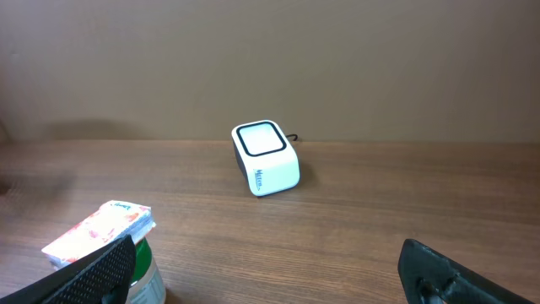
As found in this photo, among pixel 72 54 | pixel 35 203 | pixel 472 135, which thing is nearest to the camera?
pixel 35 203

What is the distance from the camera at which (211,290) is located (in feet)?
0.983

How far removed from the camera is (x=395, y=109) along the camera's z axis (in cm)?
56.0

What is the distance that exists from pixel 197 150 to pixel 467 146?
57.2 cm

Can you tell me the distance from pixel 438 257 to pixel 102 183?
0.603 metres

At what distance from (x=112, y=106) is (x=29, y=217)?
35.0 centimetres

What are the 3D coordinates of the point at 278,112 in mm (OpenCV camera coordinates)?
(24, -87, 623)

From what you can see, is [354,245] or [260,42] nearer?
[354,245]

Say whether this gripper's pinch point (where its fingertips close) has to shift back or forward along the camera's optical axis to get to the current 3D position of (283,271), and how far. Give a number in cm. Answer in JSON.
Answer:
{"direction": "forward", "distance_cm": 21.8}

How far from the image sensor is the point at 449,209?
382 mm

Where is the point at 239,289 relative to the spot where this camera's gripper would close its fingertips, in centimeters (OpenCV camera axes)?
(-3.0, 11.6, 20.3)

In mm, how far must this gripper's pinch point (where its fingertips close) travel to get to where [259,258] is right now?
257

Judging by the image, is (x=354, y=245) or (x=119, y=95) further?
(x=119, y=95)

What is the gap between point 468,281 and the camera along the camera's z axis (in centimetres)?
6.4

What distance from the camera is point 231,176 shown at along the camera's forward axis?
0.524 meters

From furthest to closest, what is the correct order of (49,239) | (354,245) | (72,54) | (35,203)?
(72,54) > (35,203) > (49,239) > (354,245)

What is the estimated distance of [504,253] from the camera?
12.07 inches

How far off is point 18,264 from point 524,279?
0.602 metres

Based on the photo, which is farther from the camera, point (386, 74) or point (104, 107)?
point (104, 107)

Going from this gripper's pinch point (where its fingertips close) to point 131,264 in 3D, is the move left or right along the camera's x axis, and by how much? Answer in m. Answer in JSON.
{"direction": "left", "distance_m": 0.046}

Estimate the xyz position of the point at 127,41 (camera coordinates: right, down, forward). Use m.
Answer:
(-0.322, -0.252, 0.626)

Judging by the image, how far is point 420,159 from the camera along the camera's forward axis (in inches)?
20.15

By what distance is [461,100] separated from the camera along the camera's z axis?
1.716 ft

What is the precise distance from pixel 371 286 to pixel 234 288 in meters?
0.147

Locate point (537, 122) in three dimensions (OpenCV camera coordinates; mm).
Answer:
(508, -55, 509)

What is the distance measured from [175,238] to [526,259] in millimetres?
419

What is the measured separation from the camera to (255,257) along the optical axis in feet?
1.100
